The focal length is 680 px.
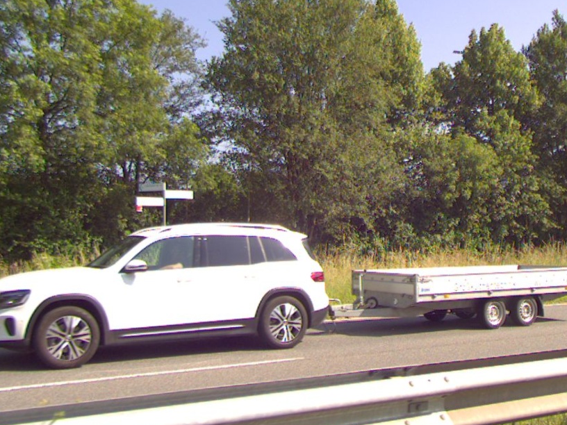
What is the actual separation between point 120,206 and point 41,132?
379 cm

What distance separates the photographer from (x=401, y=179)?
101 feet

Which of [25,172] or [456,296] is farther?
[25,172]

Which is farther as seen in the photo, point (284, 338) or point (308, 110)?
point (308, 110)

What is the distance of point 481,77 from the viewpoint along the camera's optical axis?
33.8 m

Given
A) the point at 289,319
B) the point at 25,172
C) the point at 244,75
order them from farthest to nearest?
the point at 244,75 → the point at 25,172 → the point at 289,319

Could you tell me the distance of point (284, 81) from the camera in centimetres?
2763

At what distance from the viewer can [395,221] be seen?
29.4 metres

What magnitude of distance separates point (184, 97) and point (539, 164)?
1750cm

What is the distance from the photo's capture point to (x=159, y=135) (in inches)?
958

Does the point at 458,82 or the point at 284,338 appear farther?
the point at 458,82

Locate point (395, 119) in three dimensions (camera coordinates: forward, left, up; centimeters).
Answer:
(3295, -544, 435)

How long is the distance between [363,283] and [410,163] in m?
21.1

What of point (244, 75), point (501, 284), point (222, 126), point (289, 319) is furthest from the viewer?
point (222, 126)

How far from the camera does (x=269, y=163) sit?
28.0 metres

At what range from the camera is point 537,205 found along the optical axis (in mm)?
31765

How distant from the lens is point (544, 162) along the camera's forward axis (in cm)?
3365

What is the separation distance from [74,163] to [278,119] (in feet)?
26.4

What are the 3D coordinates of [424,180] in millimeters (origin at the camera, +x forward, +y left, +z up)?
(32086, -6720, 1476)

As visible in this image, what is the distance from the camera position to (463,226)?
102 feet

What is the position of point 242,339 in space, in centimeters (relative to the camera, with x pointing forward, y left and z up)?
(1024, 59, -182)

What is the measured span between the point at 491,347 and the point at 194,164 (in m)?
16.2

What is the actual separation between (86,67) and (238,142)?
6.40m
